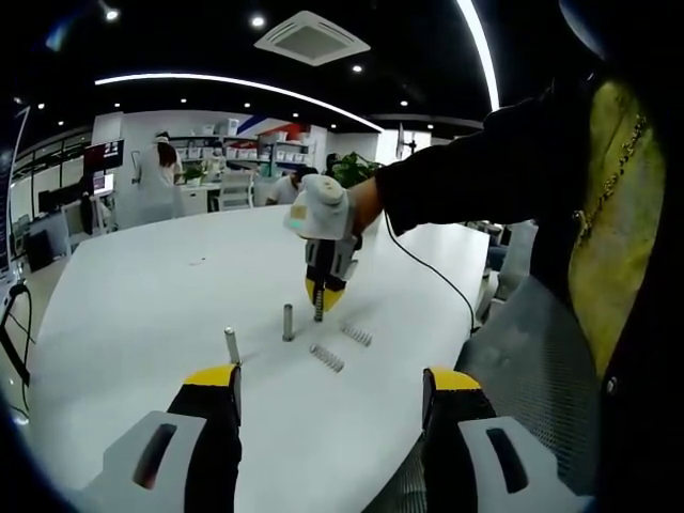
> What distance separates the spot at 230,426 from the camera?
[A] 2.5 inches
[B] 1.4 inches
[C] 0.4 inches
[D] 0.8 inches
[A]
> please estimate depth for the spot at 291,179
[A] 32.0 inches
[B] 67.3 inches
[C] 141.3 inches
[B]
> How far back from the lens is the spot at 503,375?
[A] 16.5 inches
[B] 7.9 inches
[B]
> Depth check: which is nearer the camera, the spot at 480,359 or the spot at 410,121?
[A] the spot at 480,359
[B] the spot at 410,121
[A]
> The spot at 410,121 from the spot at 503,375, distance?
[A] 121.6 inches
[B] 234.4 inches
[B]
> For my depth test, please say which of the spot at 169,338 and the spot at 429,140 is the farther object.
[A] the spot at 169,338
[B] the spot at 429,140
[B]
> How far are the spot at 480,359 and the spot at 429,140 from each other?
[A] 153.7 inches
[B] 234.2 inches
[B]
